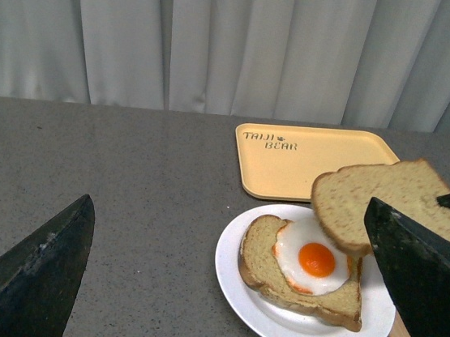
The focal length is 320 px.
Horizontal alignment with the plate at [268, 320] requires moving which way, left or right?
right
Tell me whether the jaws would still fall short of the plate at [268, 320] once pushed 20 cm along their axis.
no
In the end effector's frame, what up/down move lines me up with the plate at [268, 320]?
24.8 cm down
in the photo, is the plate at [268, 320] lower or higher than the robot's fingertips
lower
